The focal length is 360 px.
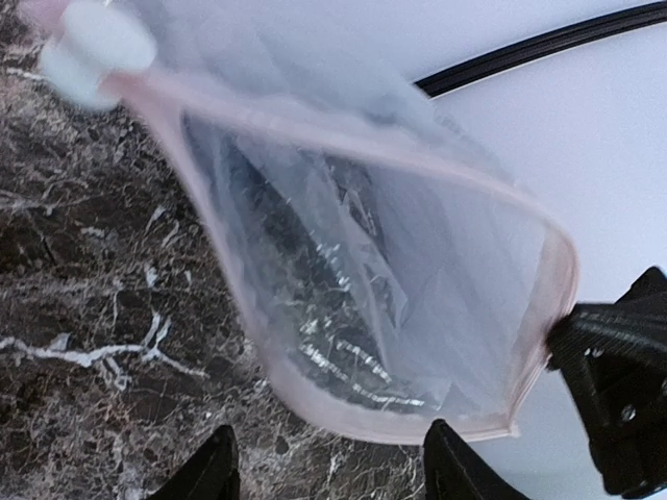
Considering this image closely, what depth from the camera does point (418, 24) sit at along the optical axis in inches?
17.96

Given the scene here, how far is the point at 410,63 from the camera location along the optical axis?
21.38 inches

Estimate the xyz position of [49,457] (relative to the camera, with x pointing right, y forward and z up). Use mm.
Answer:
(-139, 122, -104)

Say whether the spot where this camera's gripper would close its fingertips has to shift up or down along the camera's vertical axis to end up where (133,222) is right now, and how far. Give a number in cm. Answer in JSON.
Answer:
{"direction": "up", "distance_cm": 7.3}

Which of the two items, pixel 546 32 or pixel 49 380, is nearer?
pixel 49 380

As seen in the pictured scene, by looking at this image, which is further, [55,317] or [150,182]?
[150,182]

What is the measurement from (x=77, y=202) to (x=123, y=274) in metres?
0.052

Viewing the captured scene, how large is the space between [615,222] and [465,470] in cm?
55.9

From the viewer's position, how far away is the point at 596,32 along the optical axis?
0.420m

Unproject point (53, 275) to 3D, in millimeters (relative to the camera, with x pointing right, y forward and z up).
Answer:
(-147, 155, -13)

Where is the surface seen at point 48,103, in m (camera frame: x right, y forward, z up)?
(-0.174, 0.165, 0.093)

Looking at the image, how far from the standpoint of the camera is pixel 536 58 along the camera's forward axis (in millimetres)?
497

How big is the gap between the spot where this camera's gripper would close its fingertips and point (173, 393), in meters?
0.149

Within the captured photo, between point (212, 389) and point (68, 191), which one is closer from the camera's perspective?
point (68, 191)

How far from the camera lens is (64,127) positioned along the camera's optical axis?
17.4 centimetres

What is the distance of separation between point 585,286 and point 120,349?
577mm

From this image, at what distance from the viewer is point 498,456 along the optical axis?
0.473 metres

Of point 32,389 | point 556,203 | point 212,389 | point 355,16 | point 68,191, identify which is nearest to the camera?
point 32,389

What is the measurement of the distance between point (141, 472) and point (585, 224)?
23.98 inches

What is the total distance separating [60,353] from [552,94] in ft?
2.319

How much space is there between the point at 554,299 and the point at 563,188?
49.1 centimetres

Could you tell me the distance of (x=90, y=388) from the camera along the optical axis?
0.155m

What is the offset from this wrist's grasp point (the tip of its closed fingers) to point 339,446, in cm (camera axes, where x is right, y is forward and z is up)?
(1.2, 22.7, -14.0)

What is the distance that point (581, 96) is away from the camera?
1.503 ft

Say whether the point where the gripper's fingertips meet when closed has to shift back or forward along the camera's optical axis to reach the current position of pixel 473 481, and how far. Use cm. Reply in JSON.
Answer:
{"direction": "back", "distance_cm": 3.6}

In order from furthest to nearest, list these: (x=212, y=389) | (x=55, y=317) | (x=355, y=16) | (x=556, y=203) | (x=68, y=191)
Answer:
(x=556, y=203)
(x=355, y=16)
(x=212, y=389)
(x=68, y=191)
(x=55, y=317)

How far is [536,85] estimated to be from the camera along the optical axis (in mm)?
503
